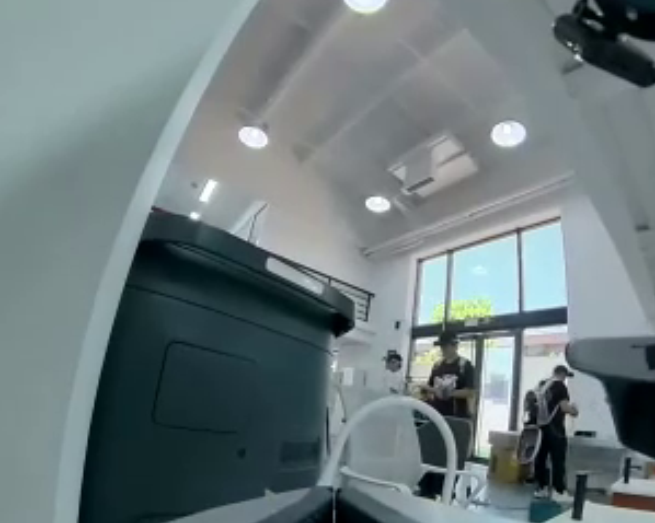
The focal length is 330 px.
The z-distance from the camera to pixel (417, 167) is 18.1 ft.
Along the camera's viewing axis, pixel (338, 274) is 22.8 ft out.
Of pixel (136, 440) and pixel (88, 300), the shallower in depth is pixel (88, 300).
In the depth comparison of pixel (439, 191) and pixel (634, 241), the closer one is pixel (634, 241).
Pixel (235, 353) lies at roughly 1.7 ft from the camera.
The vector from pixel (235, 353) to pixel (338, 274) has a length of 21.2 ft.
